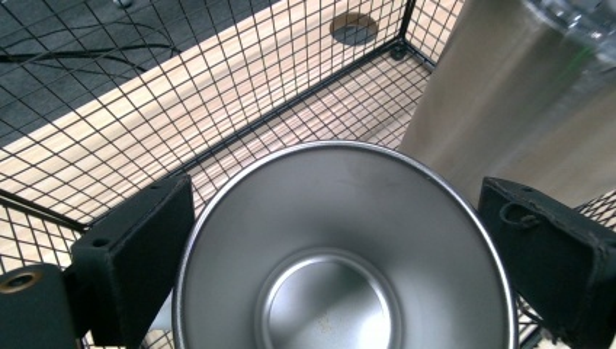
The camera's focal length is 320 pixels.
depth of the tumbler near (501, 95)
9.6 centimetres.
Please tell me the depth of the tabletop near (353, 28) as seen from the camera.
32.3 centimetres.
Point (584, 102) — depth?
7.9 centimetres.
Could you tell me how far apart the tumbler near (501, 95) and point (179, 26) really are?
123.7 centimetres.
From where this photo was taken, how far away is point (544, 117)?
9.0 centimetres.
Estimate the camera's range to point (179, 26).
110.5 centimetres.
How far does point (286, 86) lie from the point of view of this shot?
28.8 centimetres.
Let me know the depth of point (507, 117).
9.9 centimetres.
